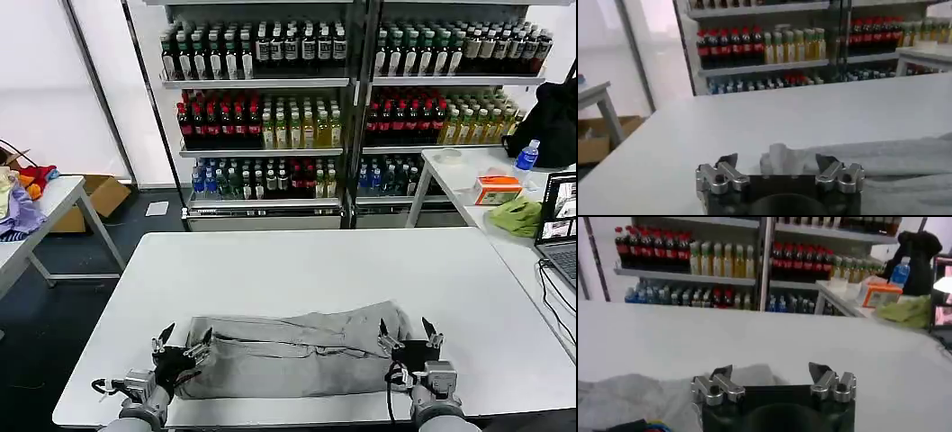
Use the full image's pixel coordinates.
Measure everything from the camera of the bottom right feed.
Distance of the grey fabric at (631, 398) from the lens? No need to be exact. Tell me briefly. -> Roughly 28 cm from the viewpoint.
Looking at this photo, what's the depth of the surface at (857, 337)? No need to be exact. Tell me briefly. -> Roughly 54 cm.
I'd like to know the distance between the grey fabric at (631, 398) and the surface at (637, 399). No need to be exact. Answer in a sentence. -> My estimate is 1 cm.
Estimate depth: the surface at (637, 399). No need to be exact. Tell me briefly. -> Depth: 28 cm.
Please verify whether the lens is less than 70 cm from the surface at (822, 286). -> no
